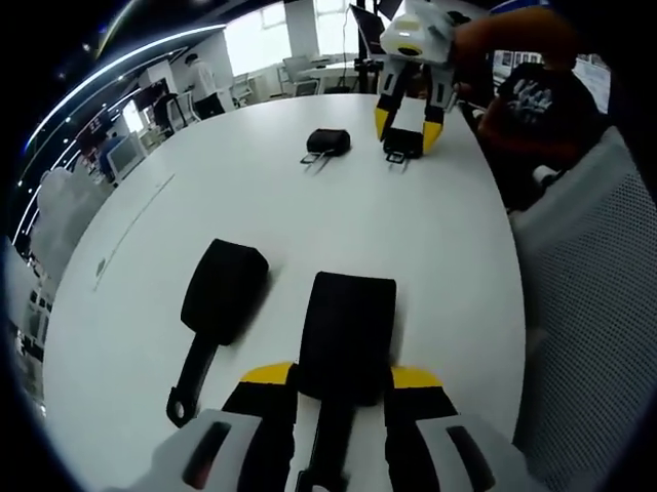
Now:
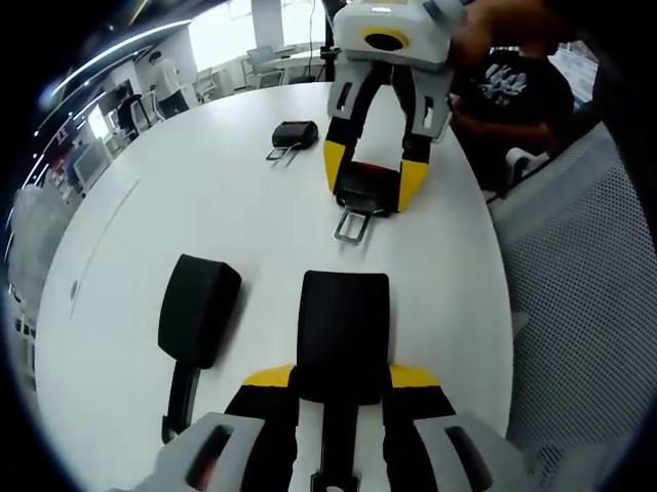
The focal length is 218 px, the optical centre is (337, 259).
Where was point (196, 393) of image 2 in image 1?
[209, 368]
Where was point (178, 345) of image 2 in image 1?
[199, 320]
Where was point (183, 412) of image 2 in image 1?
[195, 384]
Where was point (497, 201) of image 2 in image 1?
[518, 211]
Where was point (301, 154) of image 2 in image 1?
[334, 160]
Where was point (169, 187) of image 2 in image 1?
[206, 182]
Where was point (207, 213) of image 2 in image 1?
[241, 207]
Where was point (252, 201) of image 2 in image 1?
[284, 199]
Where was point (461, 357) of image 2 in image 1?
[471, 359]
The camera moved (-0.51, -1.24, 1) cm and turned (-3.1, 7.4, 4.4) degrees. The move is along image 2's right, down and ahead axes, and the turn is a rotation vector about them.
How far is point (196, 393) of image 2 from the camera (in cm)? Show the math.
Match in image 1: (209, 368)
Lens distortion: too large to triangulate
Depth by eye: about 10.9 cm
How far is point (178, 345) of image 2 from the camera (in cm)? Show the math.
Match in image 1: (199, 320)
Lens distortion: too large to triangulate
Depth by eye: about 10.6 cm
